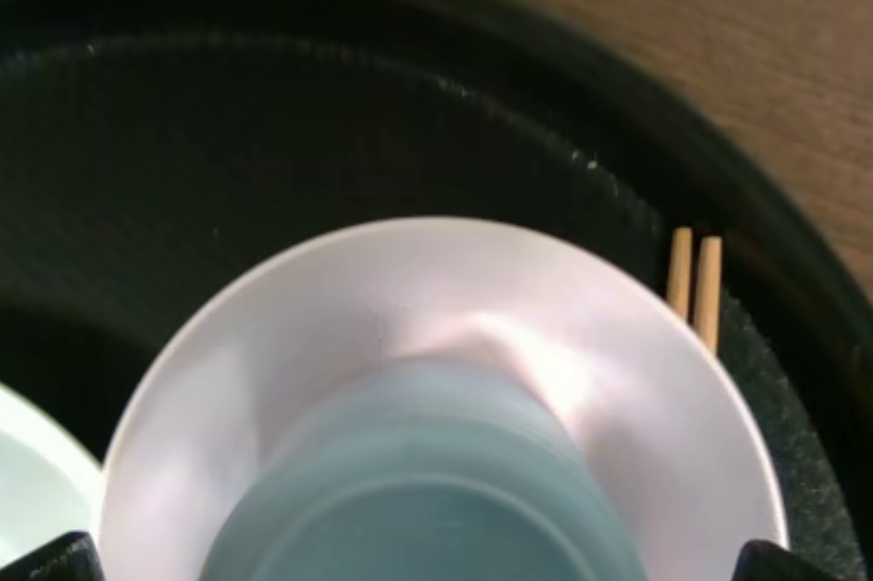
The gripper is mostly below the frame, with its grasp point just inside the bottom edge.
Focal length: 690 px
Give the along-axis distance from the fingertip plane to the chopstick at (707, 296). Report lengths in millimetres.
74 millimetres
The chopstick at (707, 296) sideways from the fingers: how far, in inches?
right by 2.7 inches
